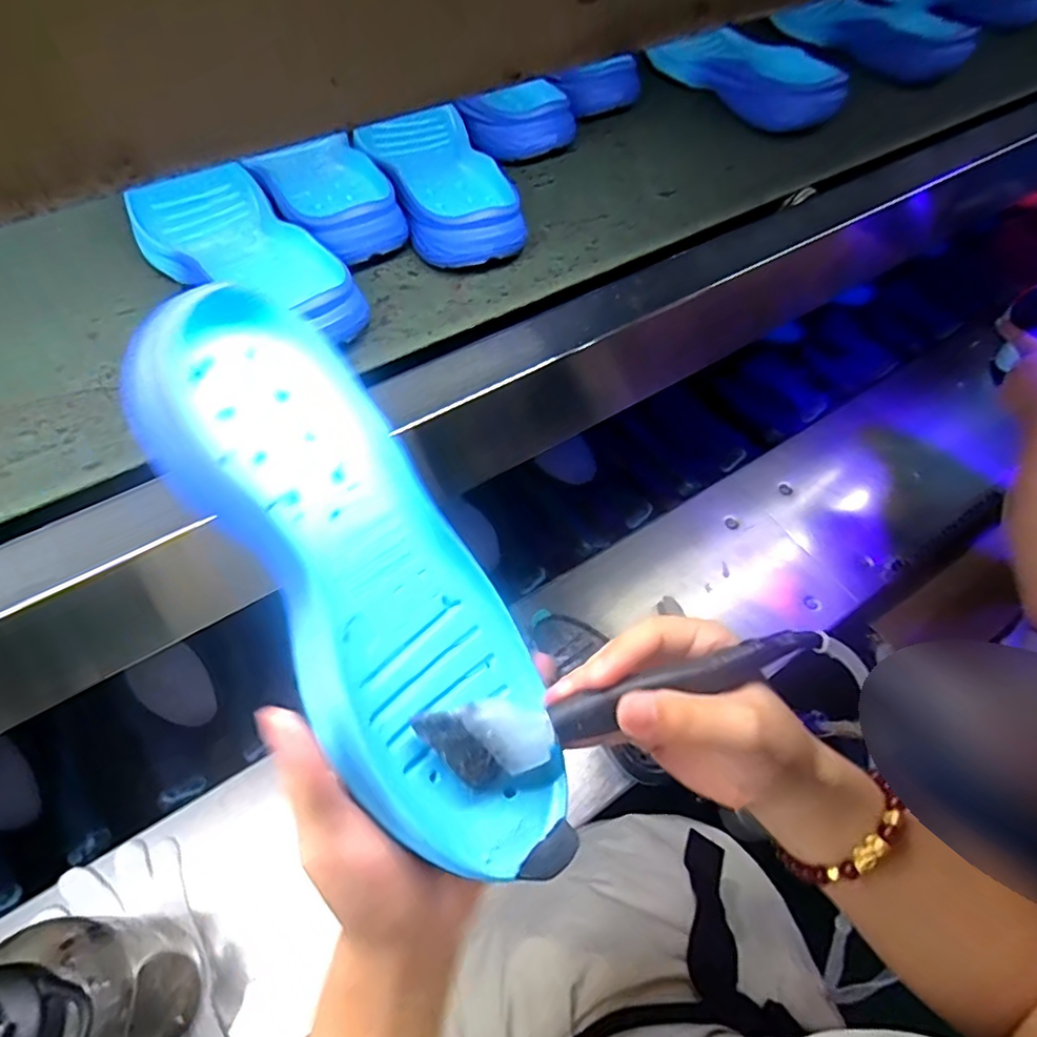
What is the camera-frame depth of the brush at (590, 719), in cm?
25.2
